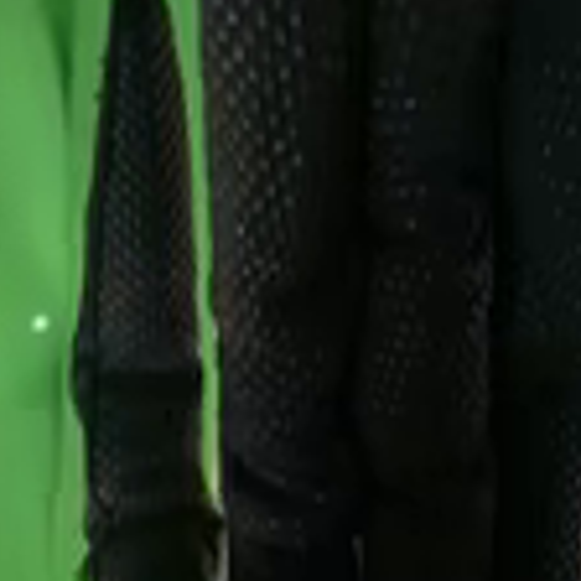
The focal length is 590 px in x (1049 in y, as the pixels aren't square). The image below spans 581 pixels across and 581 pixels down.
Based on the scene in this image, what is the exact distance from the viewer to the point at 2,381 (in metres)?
1.44

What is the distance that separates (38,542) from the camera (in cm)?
156.4

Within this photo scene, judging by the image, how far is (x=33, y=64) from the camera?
1317 mm

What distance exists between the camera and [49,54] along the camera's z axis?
1325 mm

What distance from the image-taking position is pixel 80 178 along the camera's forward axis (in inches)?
55.84

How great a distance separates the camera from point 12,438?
1.48 meters

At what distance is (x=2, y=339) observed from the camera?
1419mm
